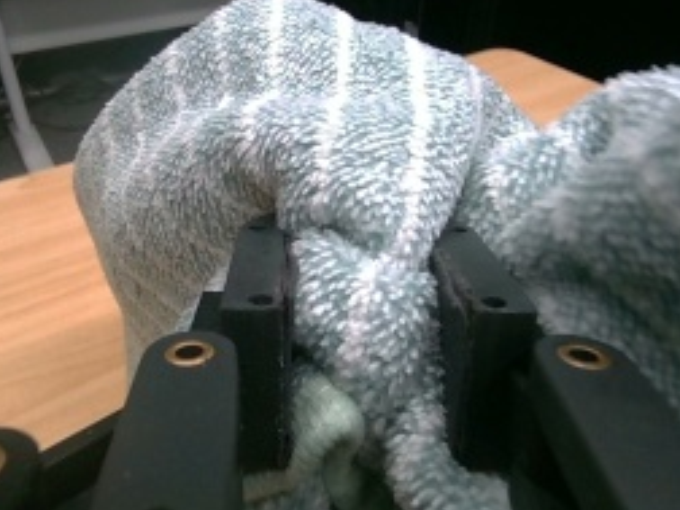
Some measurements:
### Judging from the image, how far is the spot at pixel 603,246 from the towel at pixel 357,136?
It's about 4.0 cm.

### depth from camera for the towel at pixel 357,136
Approximately 9.6 cm.

### distance camera the spot at pixel 149,190
11.6 cm.

### What is the depth value of the spot at pixel 279,128?
Roughly 9.6 cm.

### How far back is the spot at pixel 603,246 relative to the spot at pixel 570,481, as seen by the camera?
The spot at pixel 603,246 is farther by 2.7 cm.

### please estimate depth for the spot at pixel 36,333
26.7 cm or so.

